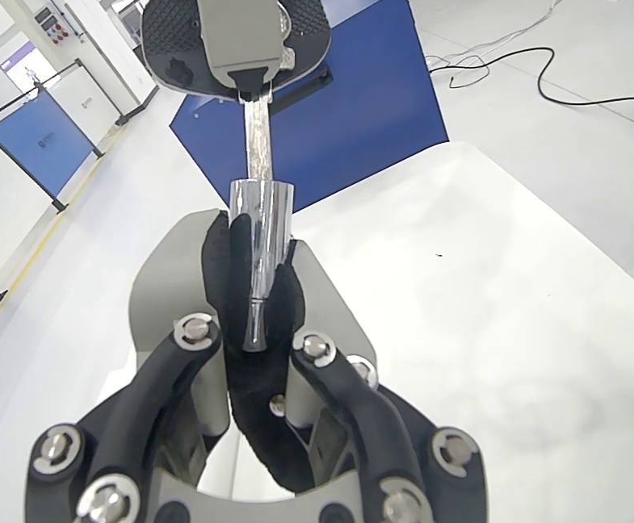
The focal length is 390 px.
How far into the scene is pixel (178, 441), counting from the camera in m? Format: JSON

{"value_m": 0.073}

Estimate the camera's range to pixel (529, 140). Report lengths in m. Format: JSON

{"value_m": 1.515}

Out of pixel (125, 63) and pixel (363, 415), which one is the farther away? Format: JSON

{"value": "pixel (125, 63)"}

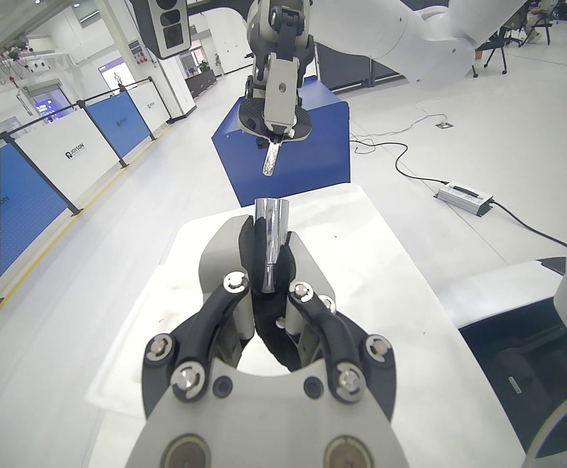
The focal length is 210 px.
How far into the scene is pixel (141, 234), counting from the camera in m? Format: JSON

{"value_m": 1.956}

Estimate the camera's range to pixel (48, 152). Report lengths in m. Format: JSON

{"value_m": 2.533}

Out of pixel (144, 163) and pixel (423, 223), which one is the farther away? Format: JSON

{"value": "pixel (144, 163)"}

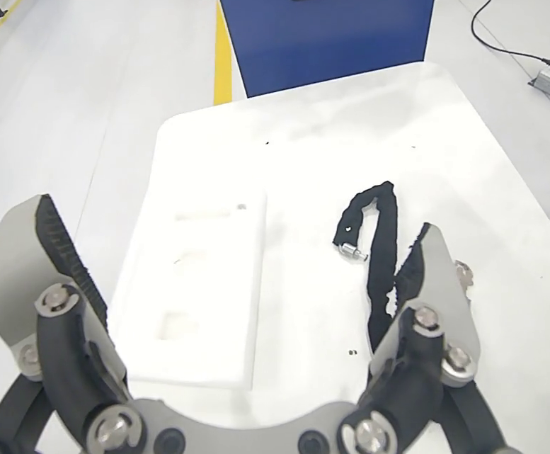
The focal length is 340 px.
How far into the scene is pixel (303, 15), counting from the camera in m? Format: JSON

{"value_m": 0.647}

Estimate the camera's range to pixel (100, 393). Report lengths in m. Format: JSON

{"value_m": 0.069}

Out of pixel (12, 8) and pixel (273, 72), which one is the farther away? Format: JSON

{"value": "pixel (12, 8)"}

